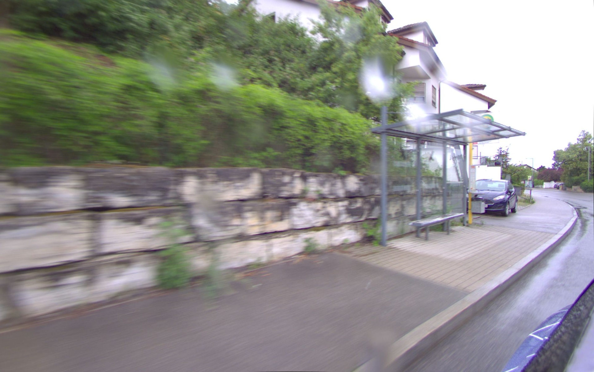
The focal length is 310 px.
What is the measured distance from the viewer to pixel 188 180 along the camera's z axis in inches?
165

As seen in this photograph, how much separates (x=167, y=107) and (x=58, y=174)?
160cm

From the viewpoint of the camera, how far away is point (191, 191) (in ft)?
13.8

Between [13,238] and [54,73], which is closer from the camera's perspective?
[13,238]

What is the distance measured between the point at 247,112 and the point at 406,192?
4.74 metres

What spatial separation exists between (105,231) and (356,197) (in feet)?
15.1

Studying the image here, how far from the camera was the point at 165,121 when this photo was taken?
428 centimetres

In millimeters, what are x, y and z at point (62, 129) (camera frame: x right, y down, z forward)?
(-2672, -594, 3565)

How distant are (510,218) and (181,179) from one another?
11908 millimetres

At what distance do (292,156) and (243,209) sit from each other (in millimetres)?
1737

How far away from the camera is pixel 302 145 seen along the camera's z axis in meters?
6.06

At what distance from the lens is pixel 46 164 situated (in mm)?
3478

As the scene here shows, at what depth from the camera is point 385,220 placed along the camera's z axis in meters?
6.85

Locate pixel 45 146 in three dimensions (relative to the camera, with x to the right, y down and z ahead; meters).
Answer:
(-3.13, -0.44, 3.88)

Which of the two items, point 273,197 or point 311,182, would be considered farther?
point 311,182

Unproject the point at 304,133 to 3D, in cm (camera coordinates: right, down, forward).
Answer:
(22, -91, 590)

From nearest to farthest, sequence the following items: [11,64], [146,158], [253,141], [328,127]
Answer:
[11,64] → [146,158] → [253,141] → [328,127]

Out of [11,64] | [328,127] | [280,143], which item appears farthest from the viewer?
[328,127]

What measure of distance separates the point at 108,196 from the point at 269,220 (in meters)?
2.22

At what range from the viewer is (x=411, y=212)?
788 cm

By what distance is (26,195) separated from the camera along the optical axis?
3.05 meters

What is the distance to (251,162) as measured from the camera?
17.4ft

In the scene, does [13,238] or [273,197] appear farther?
[273,197]
